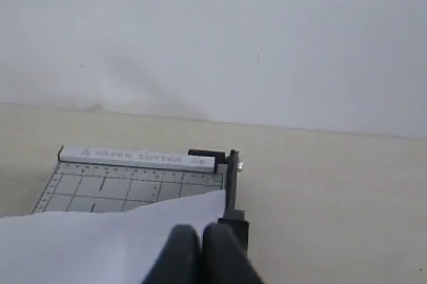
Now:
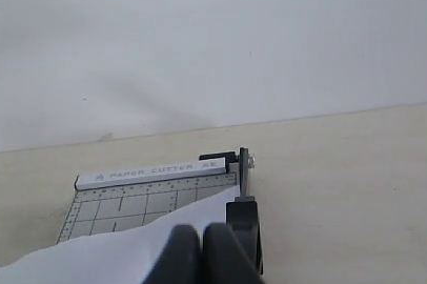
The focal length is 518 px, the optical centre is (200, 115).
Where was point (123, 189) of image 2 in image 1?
[107, 169]
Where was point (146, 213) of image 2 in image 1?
[127, 199]
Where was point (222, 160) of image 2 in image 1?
[211, 159]
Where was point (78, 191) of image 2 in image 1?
[60, 162]
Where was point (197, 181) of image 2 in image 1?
[183, 176]
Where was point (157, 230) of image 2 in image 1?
[136, 220]
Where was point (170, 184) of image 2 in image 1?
[156, 174]
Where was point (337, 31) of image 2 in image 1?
[349, 50]
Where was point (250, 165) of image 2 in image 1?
[238, 169]
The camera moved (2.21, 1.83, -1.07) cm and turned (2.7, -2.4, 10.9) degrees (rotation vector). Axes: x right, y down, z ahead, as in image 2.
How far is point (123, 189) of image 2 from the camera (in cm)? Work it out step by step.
Same point in image 1: (107, 169)
Lens distortion: small
Corrected for the turn = (107, 169) rotated by (-2.7, 2.4, -10.9) degrees = (143, 208)
Disparity in x = 143 - 123 = 20 px
Pixels from centre = 143 - 200 = -57 px
Depth = (focal length · move right - pixels from centre · move ahead) / disparity = (518 · 2.21 - (-57) · (-1.07)) / 20 = (1144.78 - 60.99) / 20 = 1083.79 / 20 = 54.2 cm
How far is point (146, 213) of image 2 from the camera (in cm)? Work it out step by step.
Same point in image 1: (127, 199)
Lens distortion: small
Corrected for the turn = (127, 199) rotated by (-2.7, 2.4, -10.9) degrees = (168, 234)
Disparity in x = 168 - 146 = 22 px
Pixels from centre = 168 - 200 = -32 px
Depth = (focal length · move right - pixels from centre · move ahead) / disparity = (518 · 2.21 - (-32) · (-1.07)) / 22 = (1144.78 - 34.24) / 22 = 1110.54 / 22 = 50.5 cm
